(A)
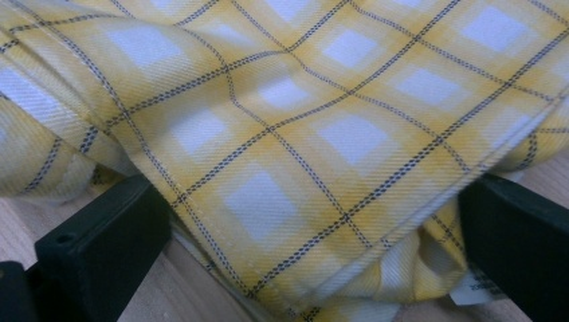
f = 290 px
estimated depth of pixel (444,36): 0.103 meters
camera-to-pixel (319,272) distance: 0.067 meters
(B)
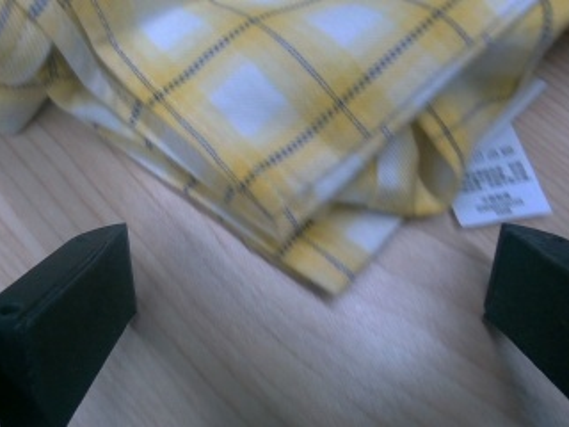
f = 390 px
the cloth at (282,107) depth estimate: 0.086 meters
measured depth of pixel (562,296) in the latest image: 0.067 meters
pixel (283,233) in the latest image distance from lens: 0.089 meters
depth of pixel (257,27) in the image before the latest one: 0.122 meters
